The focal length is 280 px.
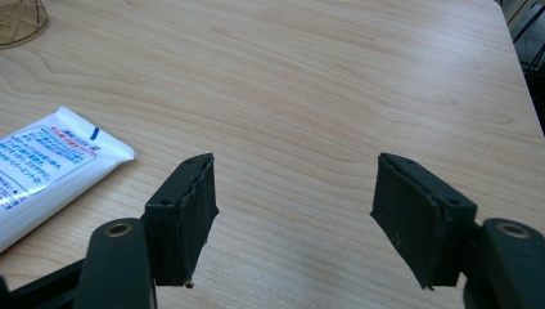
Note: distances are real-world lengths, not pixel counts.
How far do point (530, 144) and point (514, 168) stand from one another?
0.03 meters

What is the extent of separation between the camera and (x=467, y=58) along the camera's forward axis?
258 mm

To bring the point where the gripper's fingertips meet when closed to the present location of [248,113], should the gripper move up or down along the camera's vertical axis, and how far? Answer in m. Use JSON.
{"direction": "up", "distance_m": 0.036}

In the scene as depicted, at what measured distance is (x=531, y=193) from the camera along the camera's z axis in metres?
0.17

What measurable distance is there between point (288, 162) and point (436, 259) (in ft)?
0.35

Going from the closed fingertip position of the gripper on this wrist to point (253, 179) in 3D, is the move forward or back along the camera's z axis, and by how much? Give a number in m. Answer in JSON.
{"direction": "forward", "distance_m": 0.047}

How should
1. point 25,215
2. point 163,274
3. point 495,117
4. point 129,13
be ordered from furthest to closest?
point 129,13 → point 495,117 → point 25,215 → point 163,274

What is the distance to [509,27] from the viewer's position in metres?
1.10

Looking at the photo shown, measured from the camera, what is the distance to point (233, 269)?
0.13 metres

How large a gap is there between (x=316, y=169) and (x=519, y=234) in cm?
11.0

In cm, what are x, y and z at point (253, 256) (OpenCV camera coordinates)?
(-0.8, 4.9, 13.4)

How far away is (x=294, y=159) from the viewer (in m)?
0.17

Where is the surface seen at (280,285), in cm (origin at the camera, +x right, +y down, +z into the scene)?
(0.4, 5.9, 12.7)

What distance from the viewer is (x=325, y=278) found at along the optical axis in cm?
13.1

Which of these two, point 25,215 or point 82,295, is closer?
point 82,295

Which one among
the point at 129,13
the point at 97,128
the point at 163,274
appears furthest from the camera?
the point at 129,13

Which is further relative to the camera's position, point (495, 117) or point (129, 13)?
point (129, 13)

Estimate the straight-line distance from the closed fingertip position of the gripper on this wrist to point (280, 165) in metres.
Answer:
0.06

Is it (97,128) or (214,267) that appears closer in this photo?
(214,267)

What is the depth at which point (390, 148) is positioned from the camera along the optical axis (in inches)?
7.19

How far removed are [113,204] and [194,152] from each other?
1.98 inches

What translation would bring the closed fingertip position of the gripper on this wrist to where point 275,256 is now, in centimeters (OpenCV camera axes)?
(-0.7, 4.1, 2.3)

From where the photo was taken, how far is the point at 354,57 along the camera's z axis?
242mm

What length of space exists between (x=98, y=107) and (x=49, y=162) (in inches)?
2.34

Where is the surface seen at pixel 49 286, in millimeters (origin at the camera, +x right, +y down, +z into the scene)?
(-48, 28, 60)

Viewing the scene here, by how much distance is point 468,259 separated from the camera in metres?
0.07

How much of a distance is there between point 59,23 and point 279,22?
189 mm
